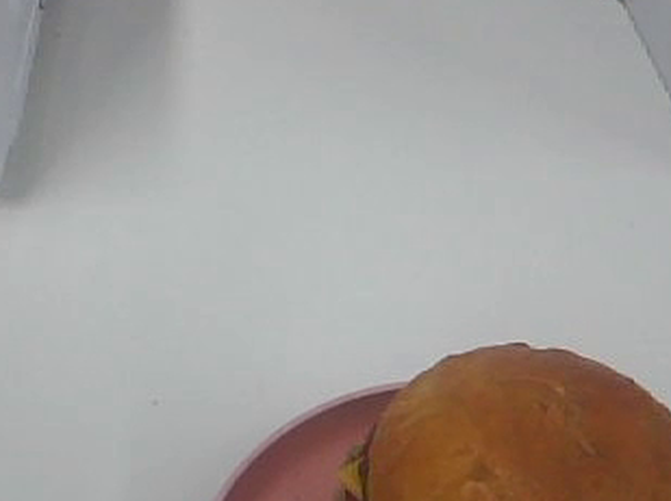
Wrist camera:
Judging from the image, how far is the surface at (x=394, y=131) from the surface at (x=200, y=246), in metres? 0.133 m
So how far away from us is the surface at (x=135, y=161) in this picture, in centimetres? 53.8 cm
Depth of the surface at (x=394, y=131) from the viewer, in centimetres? 57.3 cm
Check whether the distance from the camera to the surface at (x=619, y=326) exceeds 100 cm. no
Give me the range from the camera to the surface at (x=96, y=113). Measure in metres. 0.563 m
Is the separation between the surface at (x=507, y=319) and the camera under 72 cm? yes
